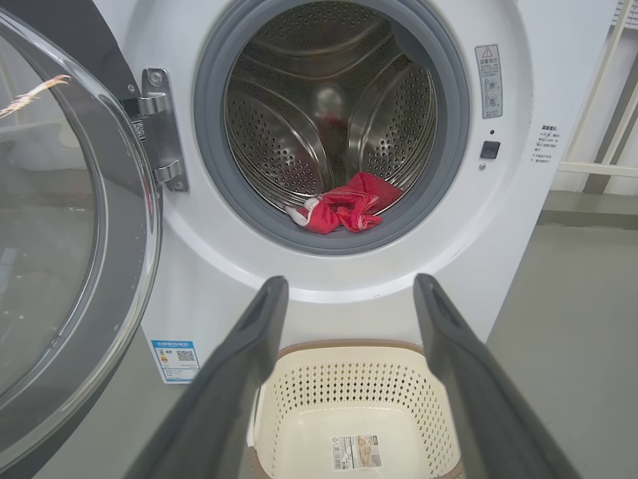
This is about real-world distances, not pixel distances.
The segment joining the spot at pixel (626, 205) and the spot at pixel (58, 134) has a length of 2.05 m.
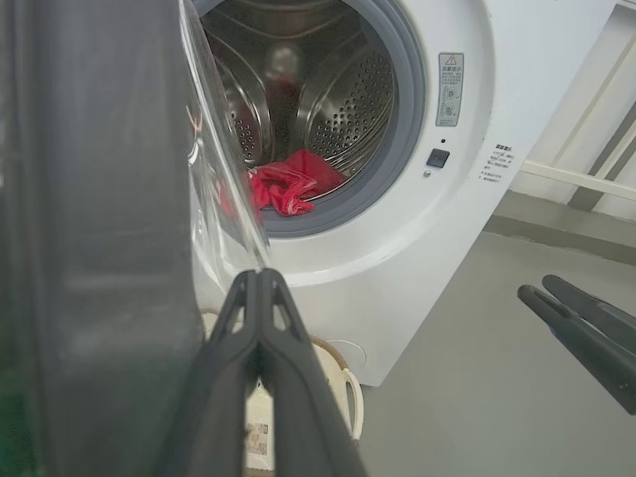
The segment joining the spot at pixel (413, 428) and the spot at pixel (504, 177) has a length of 0.50 m.
